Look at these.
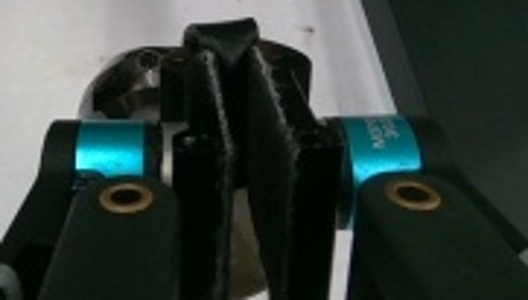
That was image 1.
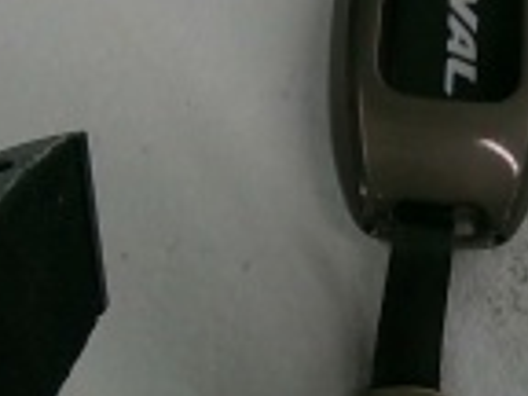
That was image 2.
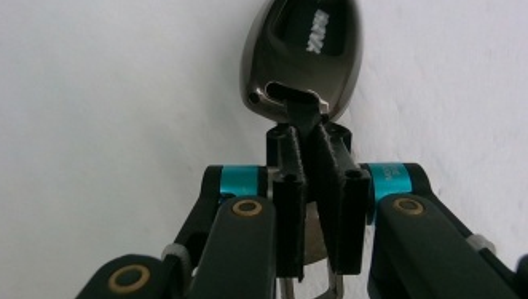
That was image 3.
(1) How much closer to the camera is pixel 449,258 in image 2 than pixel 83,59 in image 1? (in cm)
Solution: 19.0 centimetres
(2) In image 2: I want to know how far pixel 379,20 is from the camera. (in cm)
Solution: 13.6 centimetres
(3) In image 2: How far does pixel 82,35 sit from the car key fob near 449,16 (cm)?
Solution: 7.1 centimetres
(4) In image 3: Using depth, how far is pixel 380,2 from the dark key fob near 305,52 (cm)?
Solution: 7.3 centimetres
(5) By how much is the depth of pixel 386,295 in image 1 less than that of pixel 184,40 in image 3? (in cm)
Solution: 7.2 centimetres
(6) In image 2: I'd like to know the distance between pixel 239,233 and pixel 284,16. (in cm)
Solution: 4.3 centimetres
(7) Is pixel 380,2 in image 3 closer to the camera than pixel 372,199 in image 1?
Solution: nope
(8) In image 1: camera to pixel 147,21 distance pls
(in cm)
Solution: 34.4 centimetres
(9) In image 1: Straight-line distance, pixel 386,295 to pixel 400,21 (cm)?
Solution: 32.8 centimetres
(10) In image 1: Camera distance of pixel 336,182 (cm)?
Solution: 8.6 centimetres
